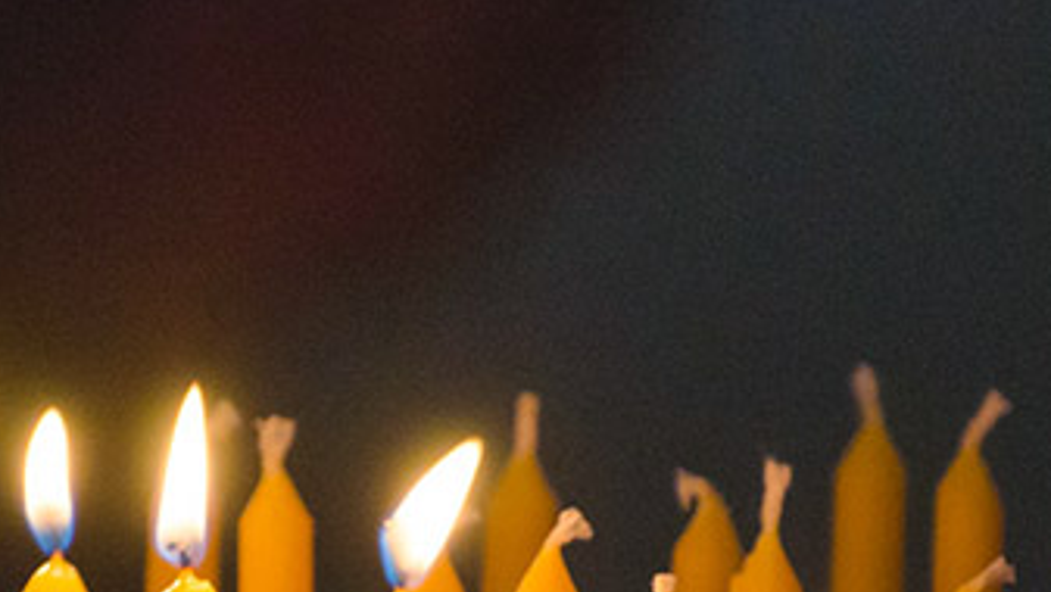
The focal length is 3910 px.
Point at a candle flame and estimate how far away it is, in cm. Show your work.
Pixel: (185, 487)
Edge pixels: (179, 565), (194, 384)
Size in the image = sqrt((194 - 179)**2 + (565 - 384)**2) = 182 px
True size ~ 3.2 cm
Depth = focal length * true size / size in the image = 3910 * 3.2 / 182 = 68.7 cm
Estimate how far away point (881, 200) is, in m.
1.00
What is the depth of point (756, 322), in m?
1.05
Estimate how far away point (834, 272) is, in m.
1.02
